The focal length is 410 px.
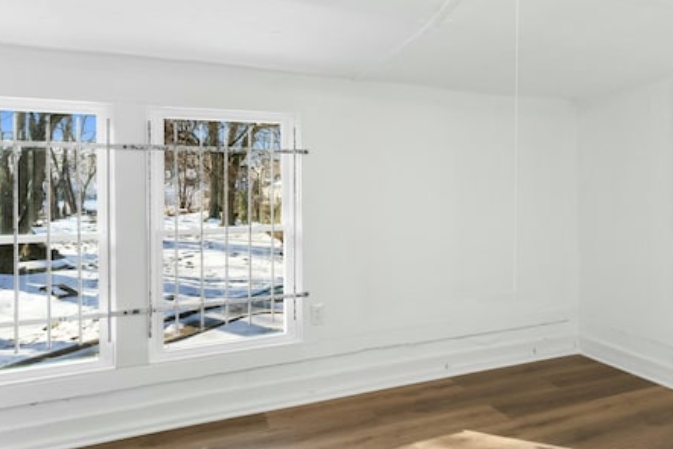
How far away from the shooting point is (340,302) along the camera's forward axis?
2723mm

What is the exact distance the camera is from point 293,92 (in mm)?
2494

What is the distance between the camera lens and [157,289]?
2.34 m

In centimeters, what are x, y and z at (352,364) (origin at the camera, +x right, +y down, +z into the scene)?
(10, 91, 278)

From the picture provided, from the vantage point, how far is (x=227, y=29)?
189 centimetres

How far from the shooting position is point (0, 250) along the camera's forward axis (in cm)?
207

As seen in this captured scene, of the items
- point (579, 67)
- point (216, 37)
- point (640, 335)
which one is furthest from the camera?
point (640, 335)

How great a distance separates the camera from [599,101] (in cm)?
322

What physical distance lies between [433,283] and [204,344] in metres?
1.60

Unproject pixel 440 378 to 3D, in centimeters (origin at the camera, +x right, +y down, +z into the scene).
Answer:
(73, 107, 300)

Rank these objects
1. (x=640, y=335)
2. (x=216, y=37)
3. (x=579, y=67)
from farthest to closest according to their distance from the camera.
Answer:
(x=640, y=335), (x=579, y=67), (x=216, y=37)

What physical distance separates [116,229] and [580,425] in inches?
110

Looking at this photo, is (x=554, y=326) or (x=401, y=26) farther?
(x=554, y=326)

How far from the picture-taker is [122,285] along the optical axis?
2.23 metres

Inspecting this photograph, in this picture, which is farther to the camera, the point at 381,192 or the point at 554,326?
the point at 554,326

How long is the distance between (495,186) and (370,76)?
1338 mm

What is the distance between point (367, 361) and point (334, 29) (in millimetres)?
2087

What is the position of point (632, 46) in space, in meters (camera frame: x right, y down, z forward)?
(1.77, -1.08, 2.37)

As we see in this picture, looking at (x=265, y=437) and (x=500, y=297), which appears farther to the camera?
(x=500, y=297)

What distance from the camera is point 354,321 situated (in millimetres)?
2769

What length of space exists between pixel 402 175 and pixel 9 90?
7.56ft

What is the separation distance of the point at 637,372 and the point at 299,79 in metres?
3.18

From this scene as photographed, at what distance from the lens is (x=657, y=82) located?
2.84 metres
